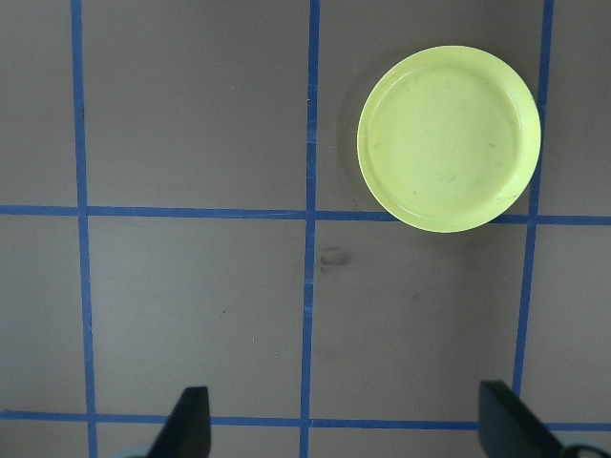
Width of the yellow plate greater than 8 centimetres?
Yes.

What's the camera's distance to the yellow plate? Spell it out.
Forty-six centimetres.

